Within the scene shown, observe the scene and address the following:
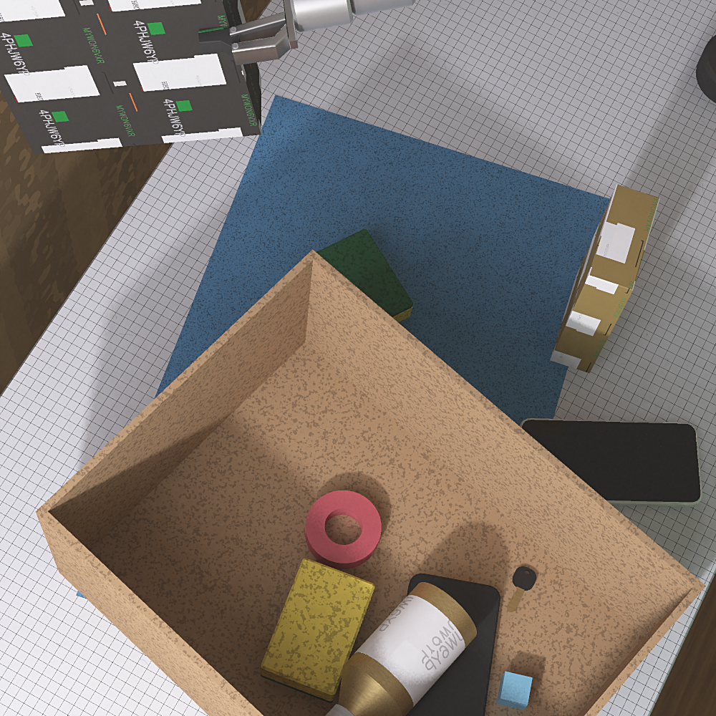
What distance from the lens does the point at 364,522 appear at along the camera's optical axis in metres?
1.371

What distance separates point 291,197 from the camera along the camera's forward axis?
4.953 feet

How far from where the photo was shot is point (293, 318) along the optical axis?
1371 millimetres

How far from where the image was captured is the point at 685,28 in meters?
1.612

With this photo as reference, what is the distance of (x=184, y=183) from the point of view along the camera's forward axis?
4.950ft

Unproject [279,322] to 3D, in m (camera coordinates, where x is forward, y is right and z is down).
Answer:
(1.345, -0.065, -0.029)

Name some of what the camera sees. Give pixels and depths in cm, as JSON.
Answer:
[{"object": "cube", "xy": [514, 690], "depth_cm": 132.1}, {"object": "sponge", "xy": [317, 630], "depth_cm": 131.7}]

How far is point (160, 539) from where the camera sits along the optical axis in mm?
1373

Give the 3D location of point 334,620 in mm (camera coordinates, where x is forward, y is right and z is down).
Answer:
(1321, -19, 212)

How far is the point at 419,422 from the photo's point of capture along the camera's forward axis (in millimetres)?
1386

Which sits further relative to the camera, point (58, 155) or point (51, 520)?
point (58, 155)

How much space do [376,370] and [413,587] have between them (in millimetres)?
184

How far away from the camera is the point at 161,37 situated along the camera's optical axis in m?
1.237

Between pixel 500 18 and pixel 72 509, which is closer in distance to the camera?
pixel 72 509

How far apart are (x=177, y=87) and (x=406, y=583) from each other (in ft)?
1.478

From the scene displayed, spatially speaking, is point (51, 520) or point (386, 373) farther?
point (386, 373)

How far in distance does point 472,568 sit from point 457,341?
21.0cm

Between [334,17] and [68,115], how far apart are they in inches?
9.70
